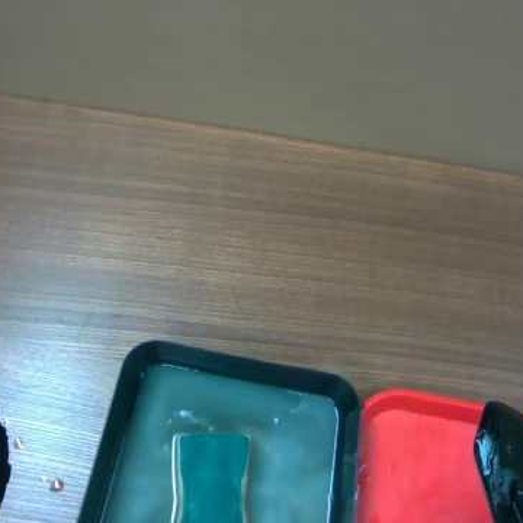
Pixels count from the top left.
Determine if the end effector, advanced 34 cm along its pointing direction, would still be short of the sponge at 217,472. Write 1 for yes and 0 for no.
0
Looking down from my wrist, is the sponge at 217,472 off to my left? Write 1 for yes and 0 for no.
1
